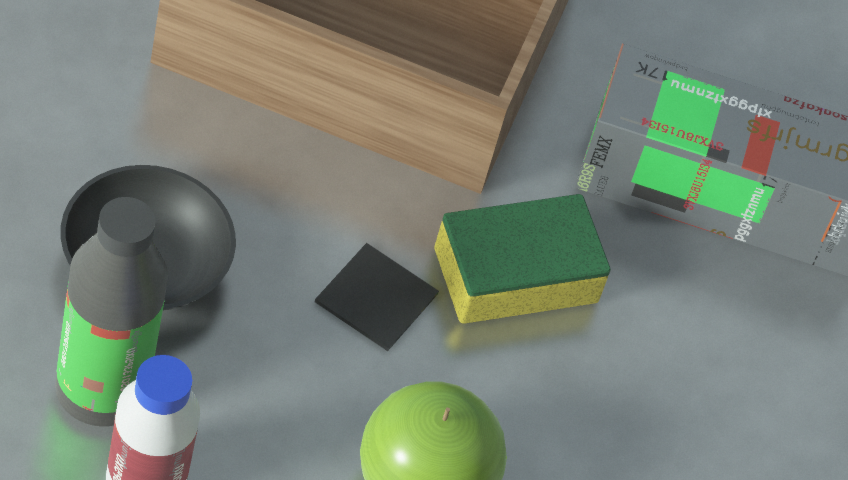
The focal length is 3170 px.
Depth estimate for the sponge at pixel (x=521, y=258), please.
1.88 m

How far is the bottle at pixel (x=110, y=312) from where the picture was taken?
1.71 m

What is the distance between the camera and the point at (x=503, y=47)?
2.01 m

Give me the range from the camera to the tile at pixel (x=376, y=296).
1.89 m

How much distance separates the camera from the point at (x=556, y=247)?
1.89 m

